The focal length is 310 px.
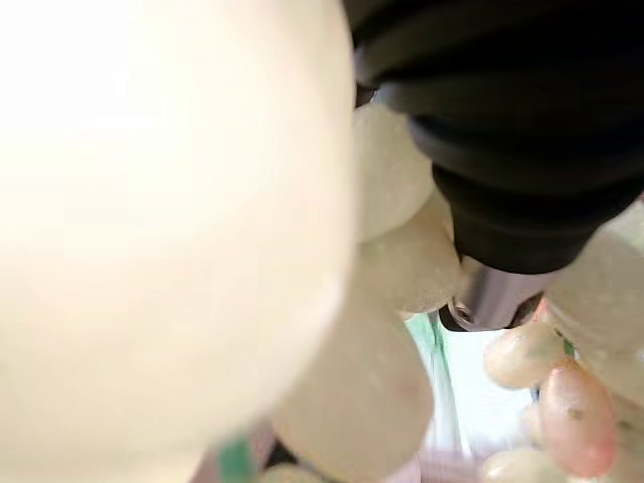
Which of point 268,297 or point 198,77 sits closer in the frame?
point 198,77

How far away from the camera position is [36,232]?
6.1 cm

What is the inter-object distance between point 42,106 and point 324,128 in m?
0.054

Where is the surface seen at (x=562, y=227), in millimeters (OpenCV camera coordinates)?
(52, -7, 70)

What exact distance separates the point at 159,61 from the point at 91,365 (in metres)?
0.065

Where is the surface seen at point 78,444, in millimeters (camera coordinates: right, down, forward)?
(-61, 45, 77)

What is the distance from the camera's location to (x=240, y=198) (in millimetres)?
71

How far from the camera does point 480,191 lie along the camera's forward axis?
0.244 ft

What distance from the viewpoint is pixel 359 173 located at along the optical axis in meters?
0.087

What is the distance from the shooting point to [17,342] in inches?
2.54

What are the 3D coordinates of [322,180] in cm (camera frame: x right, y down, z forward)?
(-0.1, -2.0, 8.1)

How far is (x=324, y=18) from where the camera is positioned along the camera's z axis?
7.2cm

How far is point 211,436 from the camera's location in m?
0.080

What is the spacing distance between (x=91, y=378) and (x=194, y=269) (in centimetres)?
3.5

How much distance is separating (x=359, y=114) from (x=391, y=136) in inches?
0.41

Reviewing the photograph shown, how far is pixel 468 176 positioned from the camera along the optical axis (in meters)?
0.071

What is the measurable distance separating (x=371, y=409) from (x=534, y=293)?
57 millimetres

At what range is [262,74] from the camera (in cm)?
7.7

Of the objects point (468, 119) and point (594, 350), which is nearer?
point (468, 119)

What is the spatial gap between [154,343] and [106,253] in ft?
0.075
